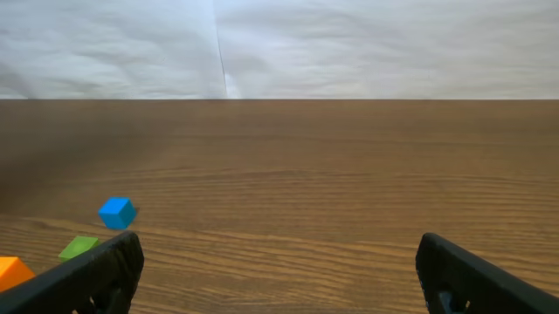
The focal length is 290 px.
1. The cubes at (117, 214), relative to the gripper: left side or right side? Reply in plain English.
Pretty sure it's left.
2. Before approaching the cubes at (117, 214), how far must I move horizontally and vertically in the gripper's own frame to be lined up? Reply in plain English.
Move 7.5 inches left and 5.4 inches down.
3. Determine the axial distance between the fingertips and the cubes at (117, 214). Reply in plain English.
Approx. 7.3 inches.
